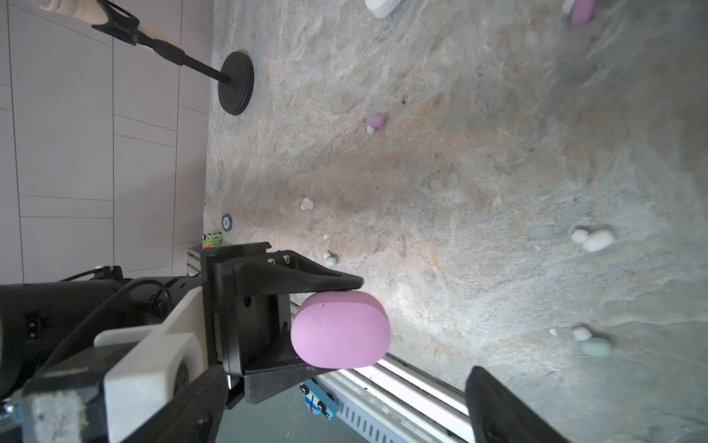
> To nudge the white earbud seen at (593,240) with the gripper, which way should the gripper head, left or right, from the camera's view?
right
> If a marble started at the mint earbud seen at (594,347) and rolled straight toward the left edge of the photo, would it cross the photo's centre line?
yes
